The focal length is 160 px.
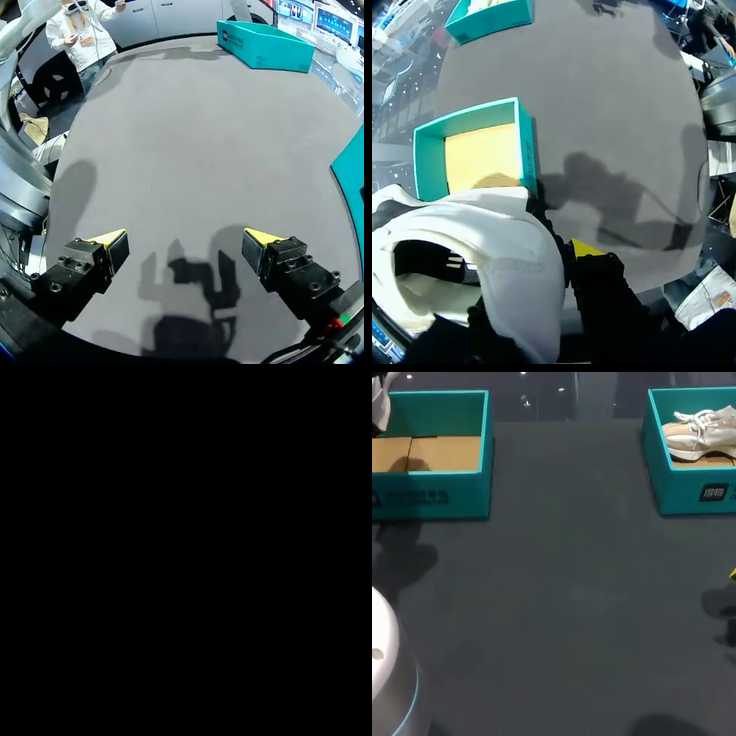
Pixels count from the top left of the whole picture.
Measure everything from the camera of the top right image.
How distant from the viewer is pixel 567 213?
423mm

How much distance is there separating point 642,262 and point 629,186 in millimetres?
272

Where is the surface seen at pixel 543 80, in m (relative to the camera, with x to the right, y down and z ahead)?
(-0.033, -0.289, 0.390)

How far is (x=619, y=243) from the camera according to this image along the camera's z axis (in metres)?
0.424

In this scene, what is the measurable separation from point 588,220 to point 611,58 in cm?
50.7

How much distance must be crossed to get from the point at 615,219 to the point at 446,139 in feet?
1.867

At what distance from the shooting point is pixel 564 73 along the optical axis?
15.14 inches

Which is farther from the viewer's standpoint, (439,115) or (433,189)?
(439,115)

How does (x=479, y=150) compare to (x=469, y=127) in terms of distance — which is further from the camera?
(x=479, y=150)

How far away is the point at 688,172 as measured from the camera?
388mm

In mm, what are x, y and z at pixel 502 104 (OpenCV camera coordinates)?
(-101, -149, 273)

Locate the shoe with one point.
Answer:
(479, 251)

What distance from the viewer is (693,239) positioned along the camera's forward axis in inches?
16.08

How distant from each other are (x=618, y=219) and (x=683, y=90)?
20.50 inches

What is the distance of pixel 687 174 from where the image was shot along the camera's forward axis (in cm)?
38.9

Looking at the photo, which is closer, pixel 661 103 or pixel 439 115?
pixel 661 103

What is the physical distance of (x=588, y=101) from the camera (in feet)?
1.280

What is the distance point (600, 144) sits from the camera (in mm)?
400

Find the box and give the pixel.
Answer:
(427, 152)
